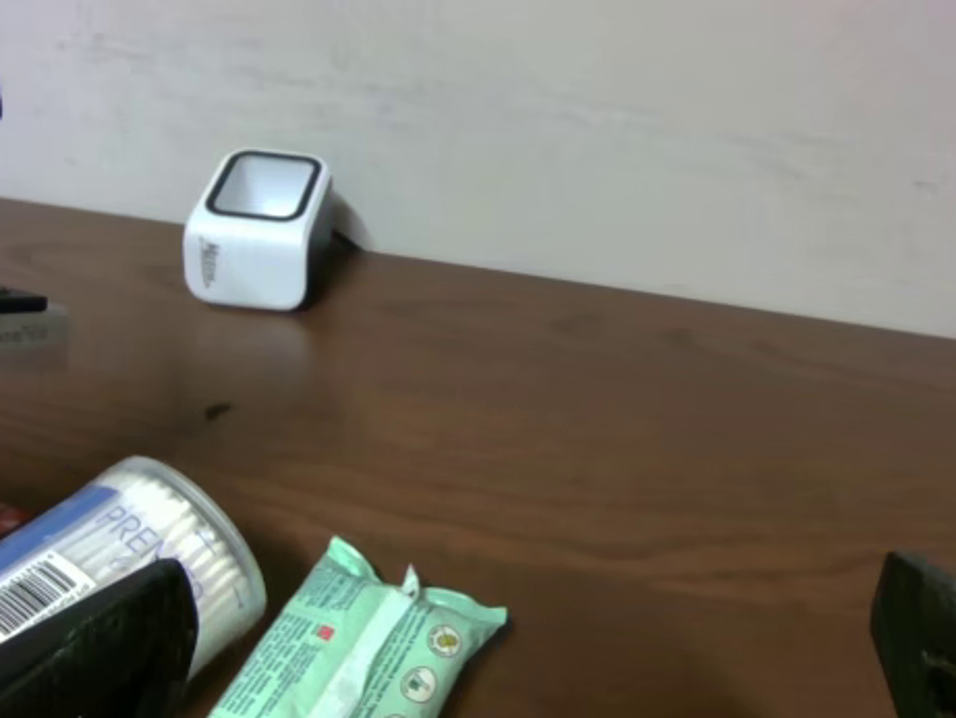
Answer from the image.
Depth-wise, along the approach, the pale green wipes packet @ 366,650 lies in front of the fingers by 10.1 cm.
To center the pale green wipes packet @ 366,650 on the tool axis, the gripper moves 5.6 cm to the left and 11.6 cm down.
